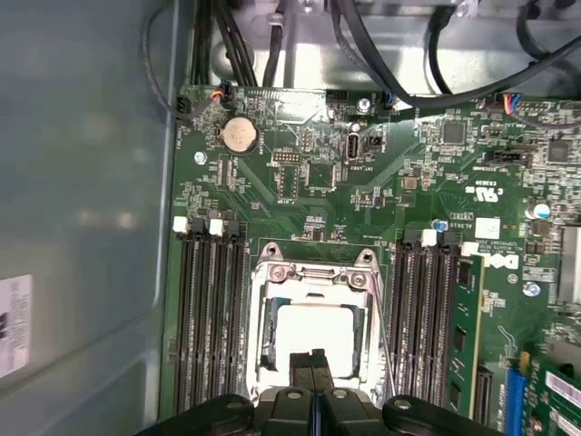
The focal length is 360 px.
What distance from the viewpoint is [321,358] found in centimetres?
14.6

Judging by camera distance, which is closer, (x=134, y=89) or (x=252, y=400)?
(x=134, y=89)

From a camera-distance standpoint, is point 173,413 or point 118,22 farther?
point 173,413

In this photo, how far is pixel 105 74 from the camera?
0.149 m

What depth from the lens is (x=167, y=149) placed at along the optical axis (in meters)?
0.210

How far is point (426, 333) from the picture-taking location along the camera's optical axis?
7.97 inches

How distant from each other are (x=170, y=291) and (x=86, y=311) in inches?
2.81

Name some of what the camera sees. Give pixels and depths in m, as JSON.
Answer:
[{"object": "silver cpu cover", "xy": [313, 271], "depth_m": 0.205}]

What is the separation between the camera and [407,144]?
0.207 meters

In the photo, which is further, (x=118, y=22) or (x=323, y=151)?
(x=323, y=151)

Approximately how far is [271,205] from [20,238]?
0.126 m

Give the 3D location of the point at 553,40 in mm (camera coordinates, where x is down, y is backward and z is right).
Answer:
(-109, -214, 159)

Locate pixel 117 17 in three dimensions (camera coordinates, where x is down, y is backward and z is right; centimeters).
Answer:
(-8.8, -15.4, -7.4)

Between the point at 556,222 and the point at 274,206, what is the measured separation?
0.160 meters

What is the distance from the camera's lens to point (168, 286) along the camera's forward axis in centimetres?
21.7

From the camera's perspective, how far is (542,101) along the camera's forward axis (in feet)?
0.661

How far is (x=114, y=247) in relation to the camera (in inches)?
6.46

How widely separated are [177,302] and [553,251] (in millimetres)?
219
